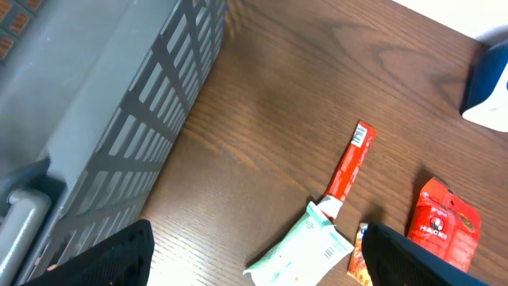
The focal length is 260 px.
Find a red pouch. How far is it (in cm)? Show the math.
Location: (447, 222)
Endpoints: (416, 205), (478, 242)
Apparent span = sqrt((478 - 416)^2 + (242 - 205)^2) = 72 px
True span: about 9.3 cm
Depth = focal length * true span / apparent span = 260 * 9.3 / 72 = 33.6 cm
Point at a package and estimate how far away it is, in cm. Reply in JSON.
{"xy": [357, 270], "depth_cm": 34.2}
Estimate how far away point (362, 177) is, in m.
0.378
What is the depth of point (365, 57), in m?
0.408
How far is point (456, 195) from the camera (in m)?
0.371
